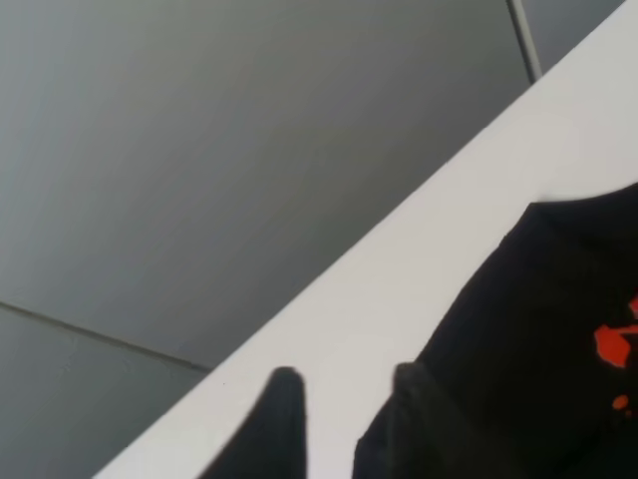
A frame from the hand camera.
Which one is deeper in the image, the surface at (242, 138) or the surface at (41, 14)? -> The surface at (242, 138)
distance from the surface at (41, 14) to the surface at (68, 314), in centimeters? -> Roughly 21.6 centimeters
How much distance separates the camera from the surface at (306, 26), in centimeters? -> Roughly 39.2 centimeters
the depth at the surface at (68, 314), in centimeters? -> Roughly 43.5 centimeters
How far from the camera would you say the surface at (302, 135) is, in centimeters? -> Roughly 44.8 centimeters
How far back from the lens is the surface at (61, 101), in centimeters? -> Roughly 33.5 centimeters
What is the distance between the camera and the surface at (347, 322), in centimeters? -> Roughly 30.8 centimeters
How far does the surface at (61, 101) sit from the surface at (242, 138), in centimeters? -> Roughly 12.3 centimeters
